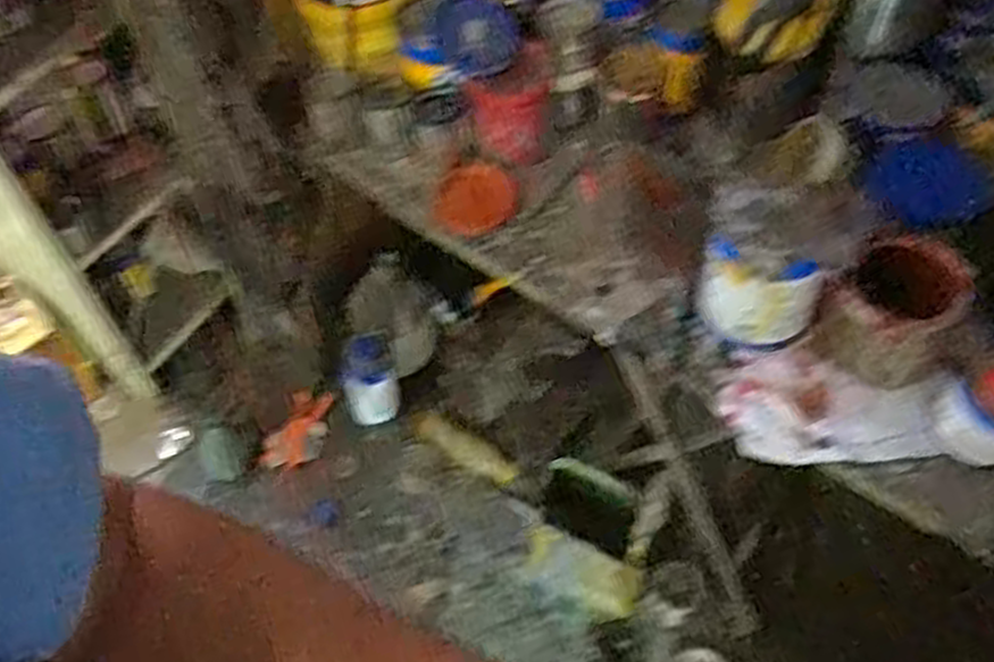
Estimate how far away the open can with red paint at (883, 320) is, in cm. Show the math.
Endpoints: (931, 237), (859, 381)
Real size ≈ 14.2 cm
Size in pixels = √((931 − 859)² + (381 − 237)²) = 161 px
Focal length ≈ 900 px
Depth = focal length × real size ÷ size in pixels = 900 × 14.2 ÷ 161 = 79.4 cm
